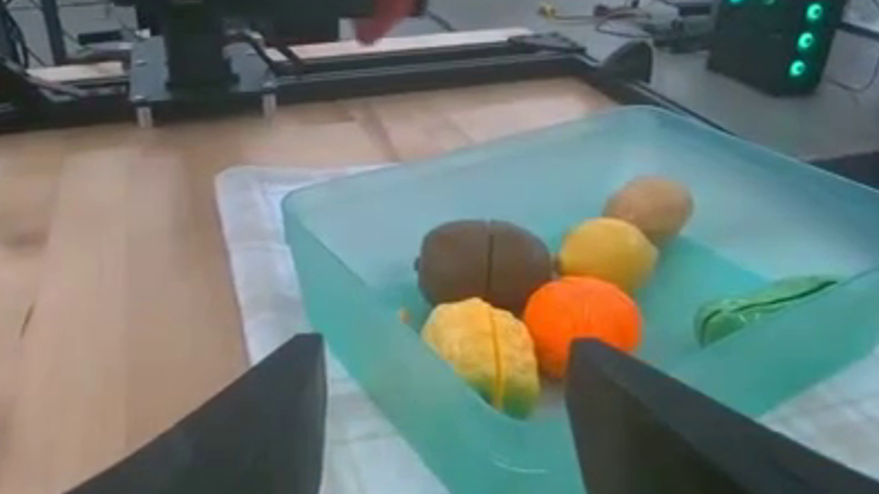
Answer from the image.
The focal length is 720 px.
Question: to reach the orange @ [582, 316] do the jaws go right?
Answer: yes

Question: The orange @ [582, 316] is how far from the camera? [cm]
Answer: 32cm

